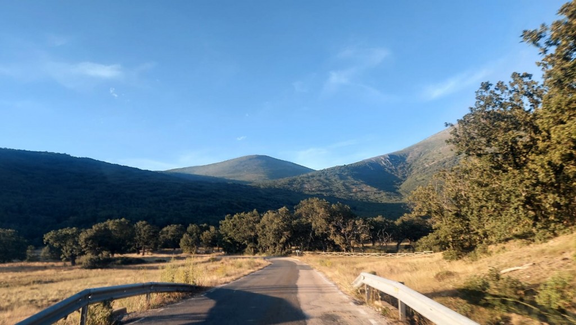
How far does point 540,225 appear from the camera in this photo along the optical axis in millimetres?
13859

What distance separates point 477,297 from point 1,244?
2922 inches

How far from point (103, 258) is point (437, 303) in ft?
199

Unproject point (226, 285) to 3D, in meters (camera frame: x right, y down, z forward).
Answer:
(-2.80, 5.57, 14.32)

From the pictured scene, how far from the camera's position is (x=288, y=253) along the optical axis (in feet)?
247

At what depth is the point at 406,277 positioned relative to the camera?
49.0 ft

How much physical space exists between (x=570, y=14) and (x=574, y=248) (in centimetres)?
775

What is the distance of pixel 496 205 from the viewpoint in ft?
49.7

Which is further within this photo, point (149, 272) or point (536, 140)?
point (149, 272)

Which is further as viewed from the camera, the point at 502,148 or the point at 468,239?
the point at 468,239

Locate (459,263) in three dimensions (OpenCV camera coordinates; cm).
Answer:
(988, 579, 1814)

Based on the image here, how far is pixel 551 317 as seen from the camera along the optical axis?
5816 mm

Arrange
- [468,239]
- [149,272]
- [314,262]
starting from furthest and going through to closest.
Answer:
[314,262]
[149,272]
[468,239]

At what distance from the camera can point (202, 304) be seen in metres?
8.90

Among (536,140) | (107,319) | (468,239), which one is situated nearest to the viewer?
(107,319)

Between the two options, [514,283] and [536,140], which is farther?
[536,140]

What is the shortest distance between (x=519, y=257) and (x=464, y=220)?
266 inches

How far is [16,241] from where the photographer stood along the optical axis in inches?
2351

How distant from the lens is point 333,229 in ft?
228

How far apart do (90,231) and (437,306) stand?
236 ft

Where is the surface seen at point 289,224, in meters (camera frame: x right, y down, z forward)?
(0.47, 14.89, 75.94)

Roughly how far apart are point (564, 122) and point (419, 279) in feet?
27.1

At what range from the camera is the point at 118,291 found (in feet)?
24.2
